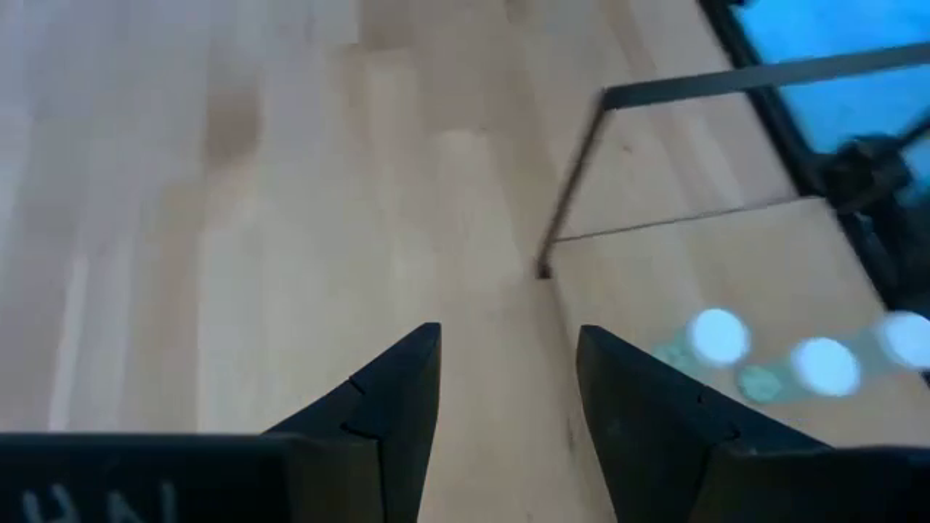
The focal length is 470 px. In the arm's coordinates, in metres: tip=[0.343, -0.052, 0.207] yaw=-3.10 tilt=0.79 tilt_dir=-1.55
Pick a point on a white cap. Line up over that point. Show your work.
White cap: pixel (718, 333)
Spot straight below the gripper: (482, 438)
Gap right in the picture ~ 0.110 m
Gap up in the picture ~ 0.037 m
Picture right, in the arm's axes = (cos(yaw), sin(yaw)) = (cos(-3.10), sin(-3.10)) = (-0.999, -0.042)
Picture up, in the arm's axes = (-sin(yaw), cos(yaw)) = (0.042, -0.999)
Move = gap right * picture right + gap up * picture up = 0.110 * (-0.999, -0.042) + 0.037 * (0.042, -0.999) = (-0.108, -0.042) m
Target = tip + move = (0.343, -0.052) + (-0.108, -0.042) = (0.235, -0.094) m
Distance to move = sqrt((-0.108)**2 + (-0.042)**2) = 0.116 m
Lined up already (within 0.02 m)? 0.116 >= 0.02, so no
